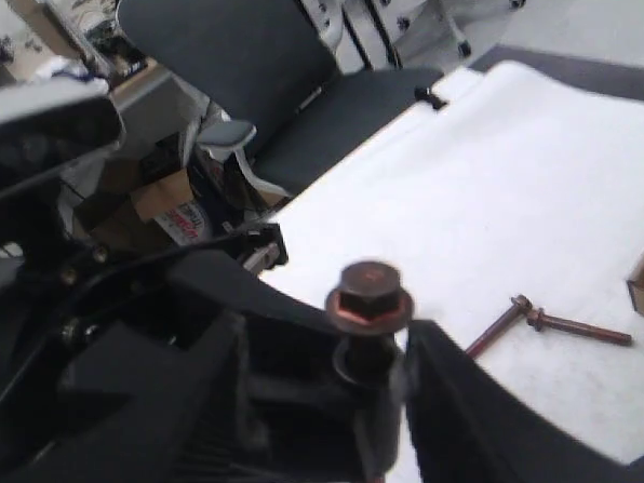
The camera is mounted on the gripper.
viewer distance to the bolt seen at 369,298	111 mm
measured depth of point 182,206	2046 mm
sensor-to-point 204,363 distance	95 mm
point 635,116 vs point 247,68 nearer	point 635,116
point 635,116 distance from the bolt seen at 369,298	561 mm
